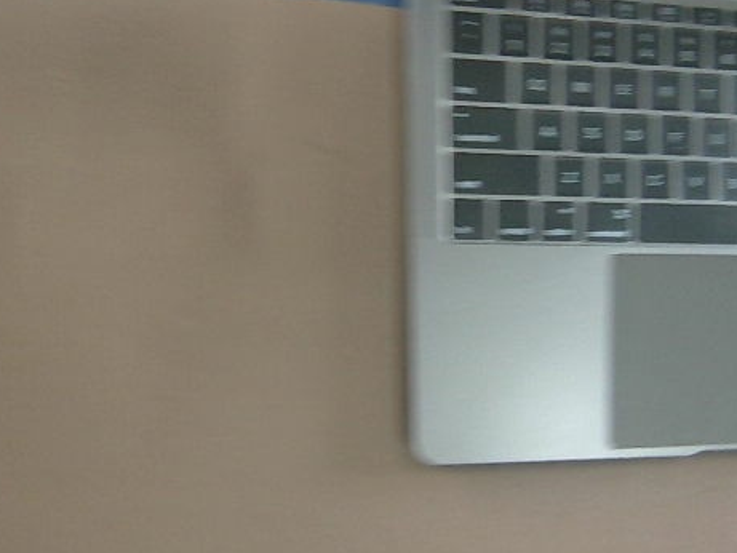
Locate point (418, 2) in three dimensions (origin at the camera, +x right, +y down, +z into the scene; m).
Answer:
(0.020, -0.109, 0.293)

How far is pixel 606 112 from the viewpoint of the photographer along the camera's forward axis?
30.6 cm

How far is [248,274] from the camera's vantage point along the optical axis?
298 mm

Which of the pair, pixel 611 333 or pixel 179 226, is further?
pixel 611 333

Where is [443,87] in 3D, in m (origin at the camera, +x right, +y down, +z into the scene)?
(0.030, -0.077, 0.297)

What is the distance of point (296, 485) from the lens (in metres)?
0.308

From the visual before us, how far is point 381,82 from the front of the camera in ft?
0.975

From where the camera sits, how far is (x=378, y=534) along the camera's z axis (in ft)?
1.031

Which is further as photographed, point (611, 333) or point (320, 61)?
point (611, 333)

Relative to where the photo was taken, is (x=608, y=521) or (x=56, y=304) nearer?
(x=56, y=304)

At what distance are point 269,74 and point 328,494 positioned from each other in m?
0.171

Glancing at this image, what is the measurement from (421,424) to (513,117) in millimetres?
133

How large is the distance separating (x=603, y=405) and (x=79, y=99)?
24.6 cm

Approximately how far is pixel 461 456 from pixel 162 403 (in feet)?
0.404

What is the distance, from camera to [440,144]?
29.9 centimetres

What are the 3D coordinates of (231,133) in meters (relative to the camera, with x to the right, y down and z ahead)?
(-0.053, -0.056, 0.292)

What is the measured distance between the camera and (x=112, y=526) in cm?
30.0

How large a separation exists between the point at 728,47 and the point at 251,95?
204 millimetres

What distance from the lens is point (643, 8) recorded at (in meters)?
0.304

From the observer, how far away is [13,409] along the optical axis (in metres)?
0.291

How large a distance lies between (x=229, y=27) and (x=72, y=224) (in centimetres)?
9.6
